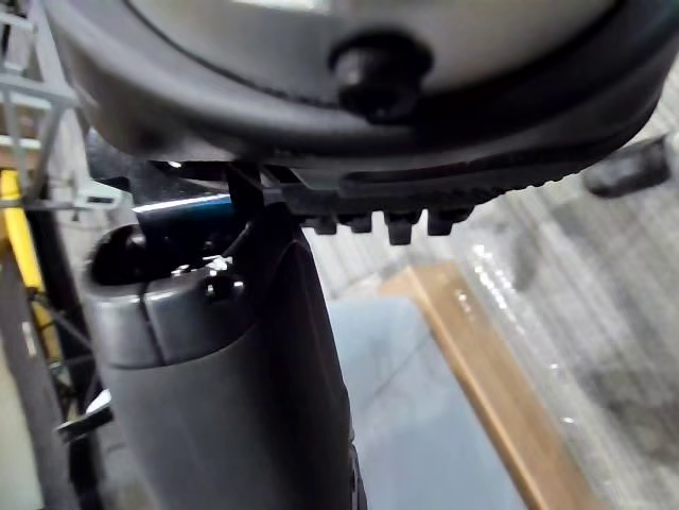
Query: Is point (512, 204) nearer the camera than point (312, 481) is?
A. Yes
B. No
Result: B
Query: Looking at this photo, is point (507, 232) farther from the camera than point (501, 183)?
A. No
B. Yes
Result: B
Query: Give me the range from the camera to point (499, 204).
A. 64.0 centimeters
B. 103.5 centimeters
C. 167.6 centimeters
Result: A
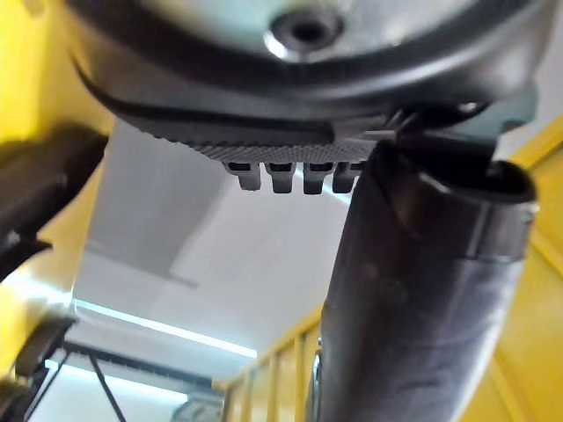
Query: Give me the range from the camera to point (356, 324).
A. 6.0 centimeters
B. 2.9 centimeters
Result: A
